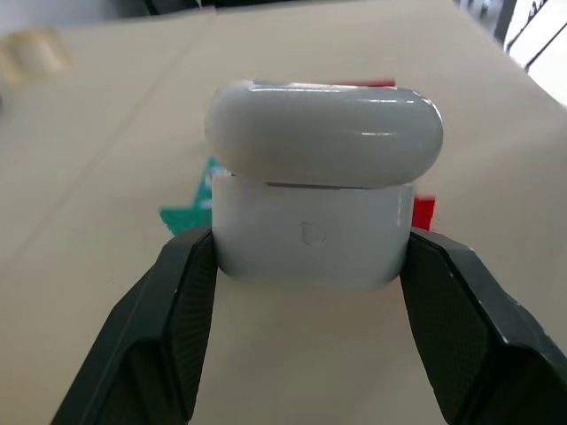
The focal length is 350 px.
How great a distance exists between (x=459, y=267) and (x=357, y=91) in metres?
0.043

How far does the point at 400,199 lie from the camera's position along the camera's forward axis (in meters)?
0.082

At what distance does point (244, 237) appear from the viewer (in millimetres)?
86

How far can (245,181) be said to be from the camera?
0.083 m

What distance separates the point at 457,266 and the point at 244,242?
48 mm

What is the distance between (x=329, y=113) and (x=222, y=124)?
0.022 meters

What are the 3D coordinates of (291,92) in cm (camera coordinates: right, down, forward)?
(0.2, -2.6, 7.4)

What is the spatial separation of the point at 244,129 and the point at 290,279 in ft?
0.124

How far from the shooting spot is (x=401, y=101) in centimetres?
7.4

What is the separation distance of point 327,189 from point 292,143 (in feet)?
0.051

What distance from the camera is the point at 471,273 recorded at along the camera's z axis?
6.8 cm

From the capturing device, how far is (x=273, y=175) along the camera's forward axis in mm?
78

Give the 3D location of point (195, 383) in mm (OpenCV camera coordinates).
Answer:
(-18, 35, 72)

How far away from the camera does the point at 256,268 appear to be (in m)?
0.087

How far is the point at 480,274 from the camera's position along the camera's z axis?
0.067 m

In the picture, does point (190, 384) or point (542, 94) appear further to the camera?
point (542, 94)

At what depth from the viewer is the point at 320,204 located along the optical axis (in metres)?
0.083

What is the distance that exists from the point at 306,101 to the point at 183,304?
0.047m

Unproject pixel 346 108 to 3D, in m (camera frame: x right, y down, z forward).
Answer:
(0.013, -0.022, 0.072)

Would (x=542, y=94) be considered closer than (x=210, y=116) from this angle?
No

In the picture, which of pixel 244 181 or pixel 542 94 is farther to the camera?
pixel 542 94
